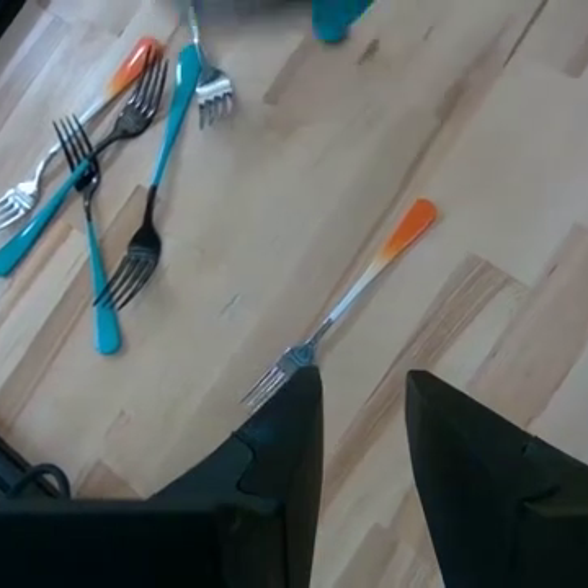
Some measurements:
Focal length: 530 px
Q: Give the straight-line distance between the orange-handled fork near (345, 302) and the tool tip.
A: It measures 22.8 centimetres.
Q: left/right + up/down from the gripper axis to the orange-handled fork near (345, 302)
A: The gripper should go 0.7 centimetres right and 6.2 centimetres down.
